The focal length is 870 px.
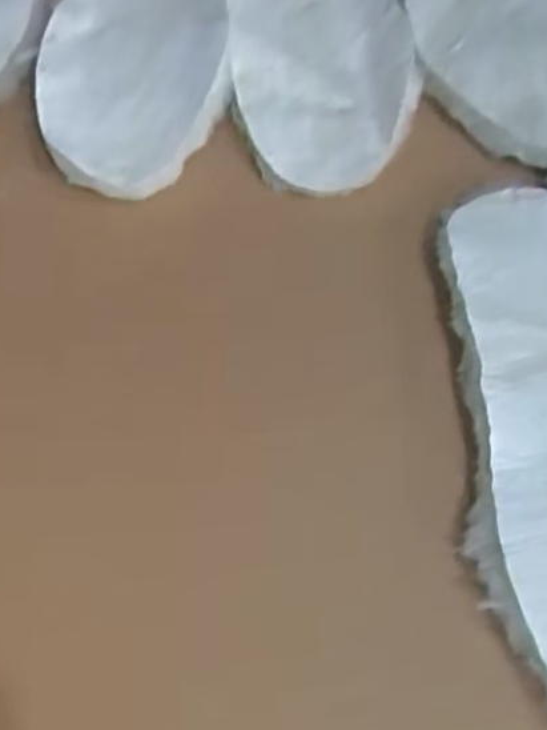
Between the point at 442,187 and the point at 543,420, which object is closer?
the point at 543,420

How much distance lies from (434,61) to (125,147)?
15.4cm

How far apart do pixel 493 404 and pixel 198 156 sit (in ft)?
0.598

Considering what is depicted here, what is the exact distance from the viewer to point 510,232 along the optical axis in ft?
1.228

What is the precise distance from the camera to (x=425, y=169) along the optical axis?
0.410 m

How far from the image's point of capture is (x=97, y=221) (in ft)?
1.325

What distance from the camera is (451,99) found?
414mm

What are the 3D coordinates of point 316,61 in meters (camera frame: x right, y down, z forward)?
(0.021, -0.147, 0.433)

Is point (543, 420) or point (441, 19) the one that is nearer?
point (543, 420)

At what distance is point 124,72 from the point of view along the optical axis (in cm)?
42.3

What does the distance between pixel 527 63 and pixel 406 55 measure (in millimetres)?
58

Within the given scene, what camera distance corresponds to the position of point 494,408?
33.5cm

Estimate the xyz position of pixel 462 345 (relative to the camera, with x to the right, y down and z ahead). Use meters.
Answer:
(0.078, -0.008, 0.358)

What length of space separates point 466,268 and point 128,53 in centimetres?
19.4

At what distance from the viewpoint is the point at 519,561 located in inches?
11.91

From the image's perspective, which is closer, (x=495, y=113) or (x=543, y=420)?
(x=543, y=420)

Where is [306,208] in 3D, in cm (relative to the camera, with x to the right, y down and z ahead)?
(1.6, -7.1, 40.4)

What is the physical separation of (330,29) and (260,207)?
4.25 inches

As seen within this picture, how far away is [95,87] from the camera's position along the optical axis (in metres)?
0.418

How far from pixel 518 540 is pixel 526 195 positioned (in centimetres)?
16.1

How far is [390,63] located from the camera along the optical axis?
42.5cm
